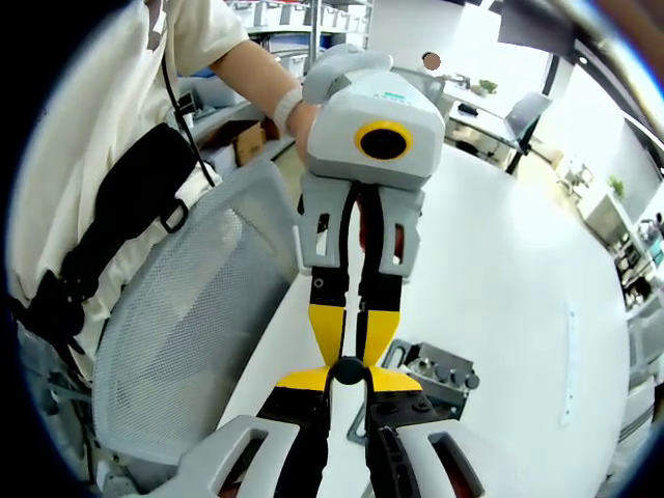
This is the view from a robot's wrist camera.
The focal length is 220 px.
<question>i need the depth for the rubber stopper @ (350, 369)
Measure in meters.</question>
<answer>0.118 meters.</answer>
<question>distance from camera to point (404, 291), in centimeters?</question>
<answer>32.7 centimeters.</answer>
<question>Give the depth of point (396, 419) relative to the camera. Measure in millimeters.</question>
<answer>61 millimeters.</answer>
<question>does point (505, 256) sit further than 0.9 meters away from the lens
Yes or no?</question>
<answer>No.</answer>
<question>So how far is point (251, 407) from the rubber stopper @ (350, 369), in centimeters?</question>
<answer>20.6 centimeters.</answer>
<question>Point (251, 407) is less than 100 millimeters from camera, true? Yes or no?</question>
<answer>No.</answer>
